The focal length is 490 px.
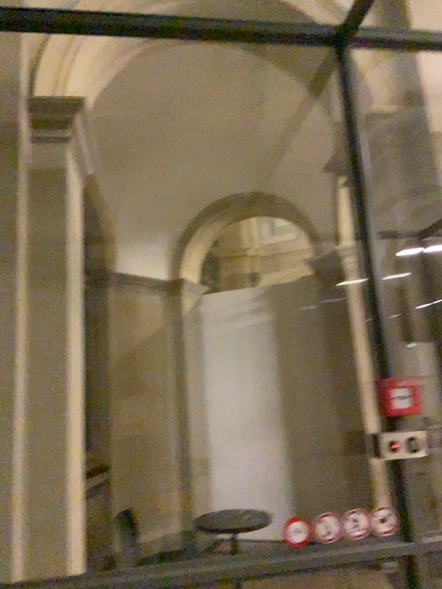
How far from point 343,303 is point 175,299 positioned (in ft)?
2.07

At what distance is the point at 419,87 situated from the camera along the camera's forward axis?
8.95 feet

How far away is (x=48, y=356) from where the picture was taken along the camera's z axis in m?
2.17

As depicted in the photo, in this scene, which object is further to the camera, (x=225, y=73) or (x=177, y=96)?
(x=177, y=96)

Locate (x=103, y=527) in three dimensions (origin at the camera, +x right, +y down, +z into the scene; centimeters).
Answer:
(-50, 103, 212)

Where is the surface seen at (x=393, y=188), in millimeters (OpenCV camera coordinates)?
(997, -572, 2812)

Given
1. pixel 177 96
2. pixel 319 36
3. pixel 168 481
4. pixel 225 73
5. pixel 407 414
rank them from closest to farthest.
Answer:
1. pixel 168 481
2. pixel 407 414
3. pixel 319 36
4. pixel 225 73
5. pixel 177 96

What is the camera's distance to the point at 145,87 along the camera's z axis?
13.8ft

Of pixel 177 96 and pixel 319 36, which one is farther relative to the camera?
pixel 177 96

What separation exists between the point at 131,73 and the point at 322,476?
3358 mm

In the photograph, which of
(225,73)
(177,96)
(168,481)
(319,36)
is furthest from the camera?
(177,96)

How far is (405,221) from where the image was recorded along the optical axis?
107 inches

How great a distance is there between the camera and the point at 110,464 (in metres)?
1.65

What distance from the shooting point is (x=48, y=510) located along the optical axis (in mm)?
2045

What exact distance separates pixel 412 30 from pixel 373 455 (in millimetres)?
1842

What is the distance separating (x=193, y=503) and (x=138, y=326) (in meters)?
0.64

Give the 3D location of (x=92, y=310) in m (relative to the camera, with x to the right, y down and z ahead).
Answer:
(-0.61, 0.11, 2.32)

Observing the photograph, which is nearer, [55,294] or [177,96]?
[55,294]

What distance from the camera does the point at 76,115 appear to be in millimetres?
2484

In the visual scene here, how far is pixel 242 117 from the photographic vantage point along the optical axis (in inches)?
187

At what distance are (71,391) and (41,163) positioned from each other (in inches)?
45.3

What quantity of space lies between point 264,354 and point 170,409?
39cm

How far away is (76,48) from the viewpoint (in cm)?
257
